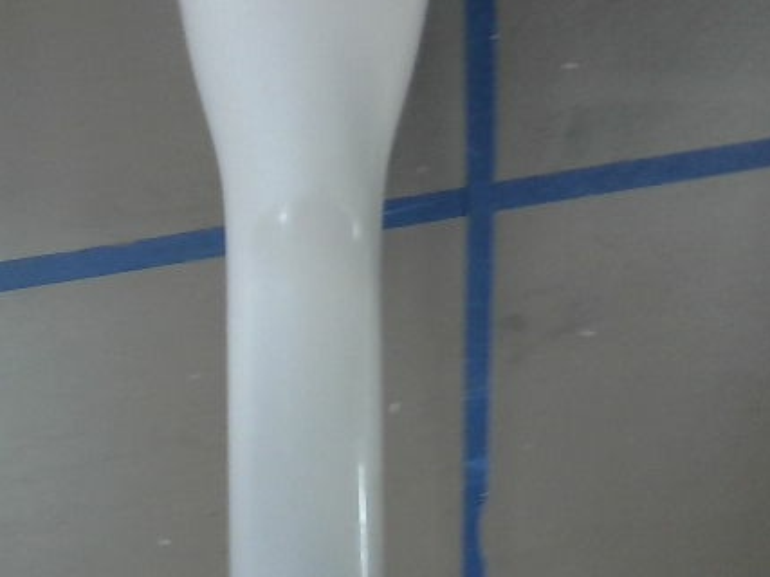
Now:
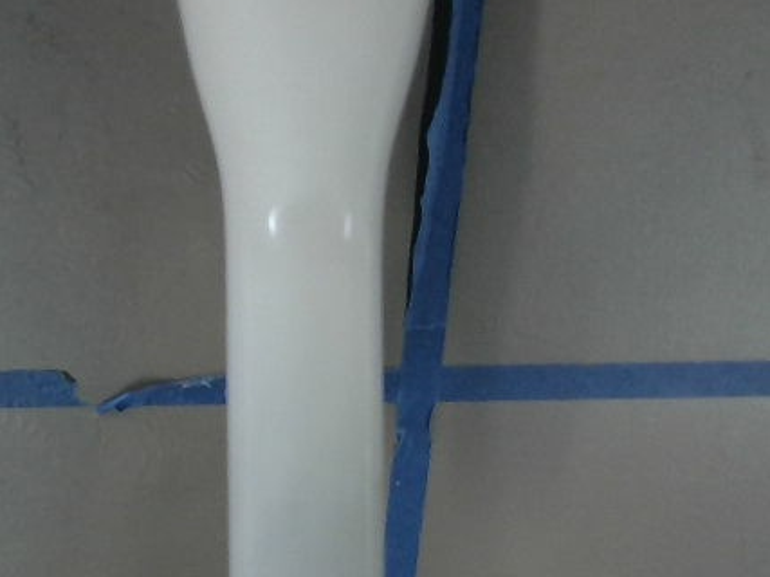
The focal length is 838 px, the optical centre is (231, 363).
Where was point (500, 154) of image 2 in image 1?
out of view
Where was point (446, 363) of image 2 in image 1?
out of view
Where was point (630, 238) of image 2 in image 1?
out of view
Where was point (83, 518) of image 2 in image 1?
out of view
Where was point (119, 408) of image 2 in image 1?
out of view
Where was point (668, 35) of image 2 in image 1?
out of view
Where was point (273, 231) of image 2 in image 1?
moved
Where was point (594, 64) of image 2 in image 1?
out of view
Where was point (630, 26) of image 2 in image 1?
out of view
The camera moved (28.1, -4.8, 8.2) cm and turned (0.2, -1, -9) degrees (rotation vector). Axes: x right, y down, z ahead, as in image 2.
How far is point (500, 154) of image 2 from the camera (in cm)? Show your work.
In image 1: out of view, so can't triangulate
Estimated depth ≈ 17.9 cm
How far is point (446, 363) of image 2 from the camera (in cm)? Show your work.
In image 1: out of view, so can't triangulate
Estimated depth ≈ 20.0 cm
